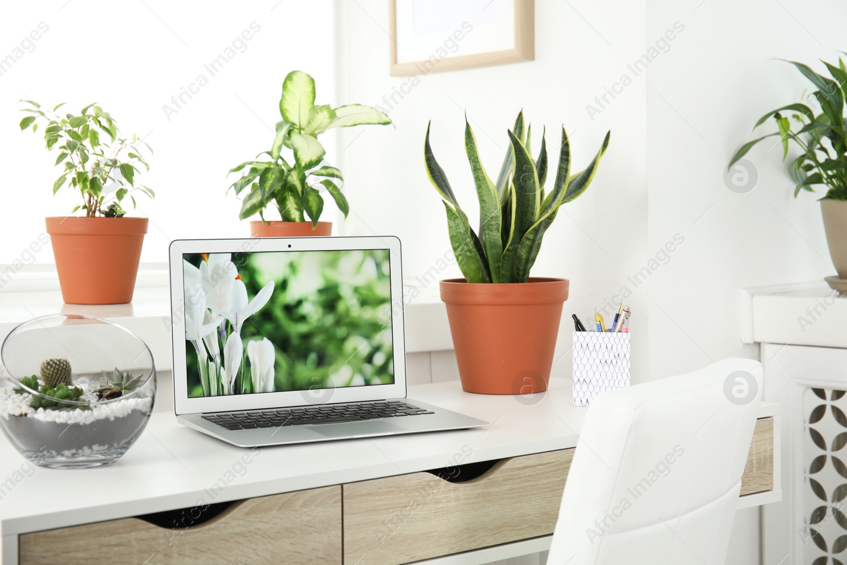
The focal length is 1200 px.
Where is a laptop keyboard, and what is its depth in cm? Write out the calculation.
Location: (314, 415)
Edges: (204, 419), (431, 412)
Apparent span = sqrt((431 - 204)^2 + (419 - 412)^2) = 227 px
Actual span ≈ 29.4 cm
Depth = focal length * actual span / apparent span = 1200 * 29.4 / 227 = 155.4 cm
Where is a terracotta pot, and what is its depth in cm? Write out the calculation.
Location: (505, 332)
Edges: (493, 393), (513, 283)
Apparent span = sqrt((513 - 493)^2 + (393 - 283)^2) = 112 px
Actual span ≈ 16.2 cm
Depth = focal length * actual span / apparent span = 1200 * 16.2 / 112 = 173.6 cm
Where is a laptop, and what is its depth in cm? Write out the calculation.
Location: (294, 340)
Edges: (172, 305), (485, 422)
Apparent span = sqrt((485 - 172)^2 + (422 - 305)^2) = 334 px
Actual span ≈ 44.0 cm
Depth = focal length * actual span / apparent span = 1200 * 44.0 / 334 = 158.1 cm
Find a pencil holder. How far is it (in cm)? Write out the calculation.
Location: (599, 364)
Edges: (582, 405), (612, 333)
Apparent span = sqrt((612 - 582)^2 + (405 - 333)^2) = 78 px
Actual span ≈ 10.9 cm
Depth = focal length * actual span / apparent span = 1200 * 10.9 / 78 = 167.7 cm
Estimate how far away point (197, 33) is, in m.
2.15
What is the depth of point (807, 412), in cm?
192.9
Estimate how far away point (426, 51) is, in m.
2.09
